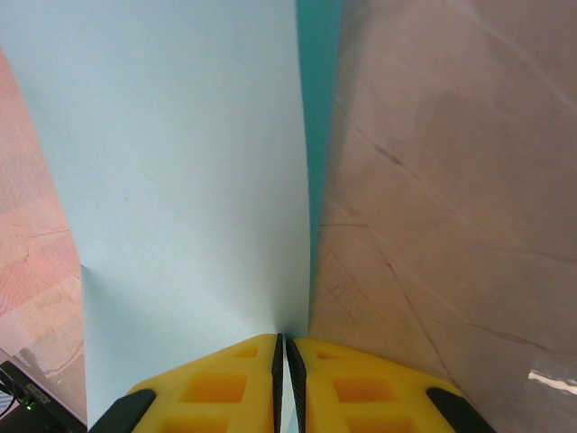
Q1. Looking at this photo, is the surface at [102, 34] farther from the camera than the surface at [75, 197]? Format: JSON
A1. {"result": false}

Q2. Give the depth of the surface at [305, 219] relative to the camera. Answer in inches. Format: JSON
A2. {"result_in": 2.7}

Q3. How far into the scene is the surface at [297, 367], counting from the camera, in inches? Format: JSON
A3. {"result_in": 3.1}

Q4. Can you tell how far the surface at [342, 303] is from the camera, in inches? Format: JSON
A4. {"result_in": 2.9}

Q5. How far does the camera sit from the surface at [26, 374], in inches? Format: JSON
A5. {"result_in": 16.9}

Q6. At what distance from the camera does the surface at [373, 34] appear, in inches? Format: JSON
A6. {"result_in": 1.8}

